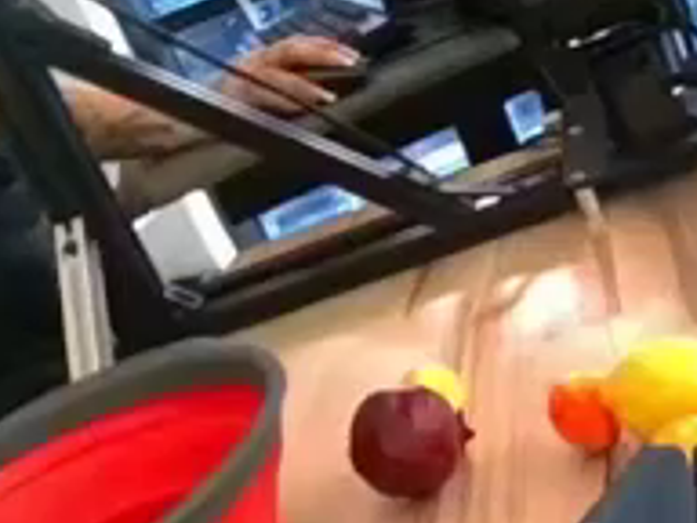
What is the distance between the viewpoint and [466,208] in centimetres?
76.2

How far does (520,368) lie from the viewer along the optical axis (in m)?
0.569

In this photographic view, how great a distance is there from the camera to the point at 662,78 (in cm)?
71.9

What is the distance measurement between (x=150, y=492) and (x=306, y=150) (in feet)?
0.971

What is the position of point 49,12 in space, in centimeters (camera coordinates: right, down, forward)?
(-17.8, -15.3, 77.9)

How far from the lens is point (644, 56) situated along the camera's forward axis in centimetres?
71.9

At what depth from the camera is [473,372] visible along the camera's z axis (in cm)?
59.0

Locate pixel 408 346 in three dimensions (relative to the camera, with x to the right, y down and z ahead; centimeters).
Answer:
(3.6, 4.7, 65.6)

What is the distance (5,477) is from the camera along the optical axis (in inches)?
21.64

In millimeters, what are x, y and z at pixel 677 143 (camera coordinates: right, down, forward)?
(203, -73, 704)

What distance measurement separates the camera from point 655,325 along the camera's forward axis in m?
0.544

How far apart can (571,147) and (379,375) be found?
23.0cm

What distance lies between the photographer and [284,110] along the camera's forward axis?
1049 millimetres

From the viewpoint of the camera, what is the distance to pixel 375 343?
0.684 meters
